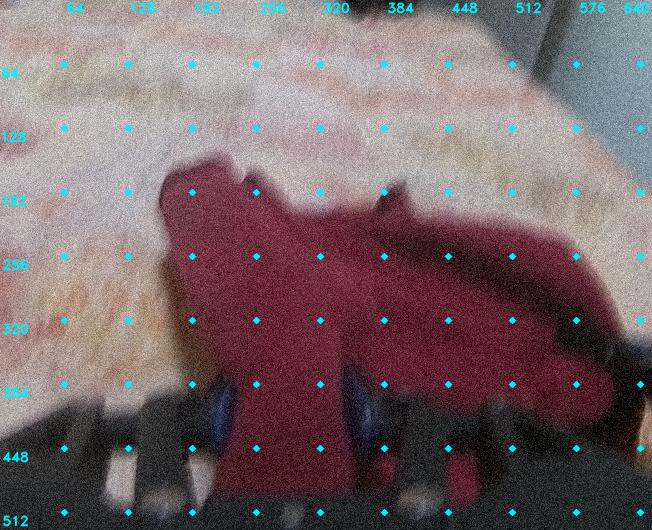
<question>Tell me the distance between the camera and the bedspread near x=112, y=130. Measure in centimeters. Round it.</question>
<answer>about 38 cm</answer>
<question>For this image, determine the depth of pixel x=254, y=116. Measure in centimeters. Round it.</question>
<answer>about 47 cm</answer>
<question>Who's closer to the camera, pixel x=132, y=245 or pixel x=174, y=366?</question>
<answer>pixel x=174, y=366</answer>
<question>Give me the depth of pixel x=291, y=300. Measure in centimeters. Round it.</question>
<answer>about 15 cm</answer>
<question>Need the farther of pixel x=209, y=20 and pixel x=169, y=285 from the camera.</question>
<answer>pixel x=209, y=20</answer>
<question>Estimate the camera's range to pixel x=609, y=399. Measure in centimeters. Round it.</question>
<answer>about 18 cm</answer>
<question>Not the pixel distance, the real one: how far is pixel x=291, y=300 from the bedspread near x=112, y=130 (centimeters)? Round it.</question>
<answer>about 33 cm</answer>
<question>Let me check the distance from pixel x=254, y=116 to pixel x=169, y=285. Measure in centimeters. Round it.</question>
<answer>about 28 cm</answer>
